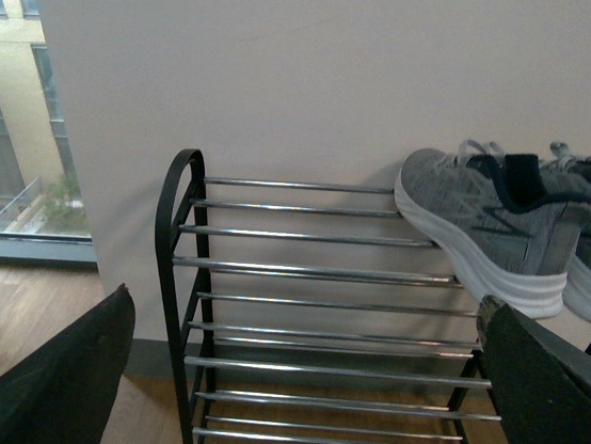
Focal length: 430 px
Checking: how far is the matching grey knit sneaker at column 507, row 234 from my camera right now in cm? A rough figure will do. Spell it out. thirty-four centimetres
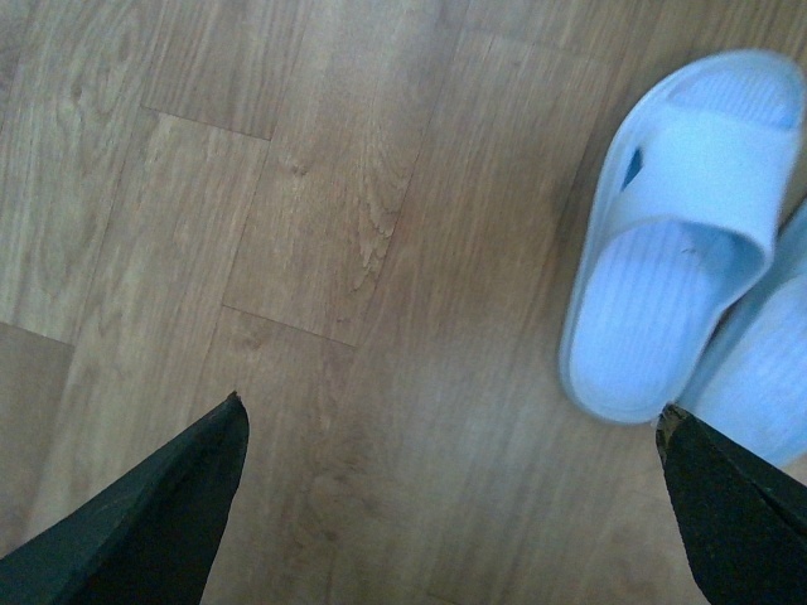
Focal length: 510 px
Checking: how far is the pale blue slide at column 628, row 322 from my camera right now in cm? A rough figure will do. Spell it out. thirty-two centimetres
